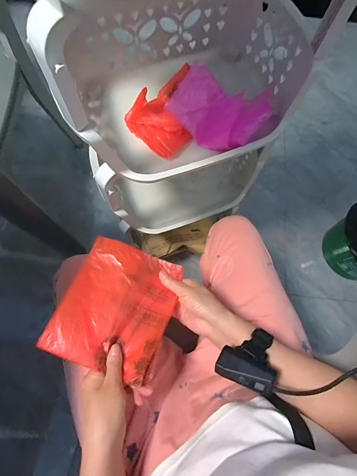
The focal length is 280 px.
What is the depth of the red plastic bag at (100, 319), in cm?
40.3
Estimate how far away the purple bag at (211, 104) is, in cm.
48.2
